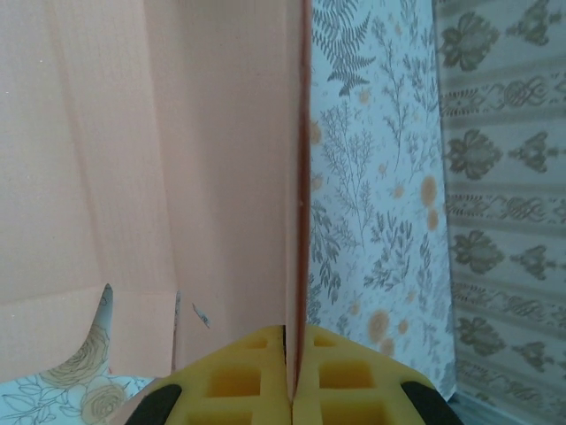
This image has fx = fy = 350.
Prompt: Which one is deeper in the image, the point at x=467, y=270 or the point at x=67, y=50? Answer in a sentence.
Response: The point at x=467, y=270, it's more distant.

Prompt: Taking the point at x=198, y=274 as the closer one, how much farther is the point at x=325, y=302? Give it in centimeters. Tell me briefly.
Response: Around 15.9 cm, I think.

Prompt: Depth of the point at x=539, y=335 from the viewer? Give it in centimeters. Tell me briefly.
Response: 46.3 cm.

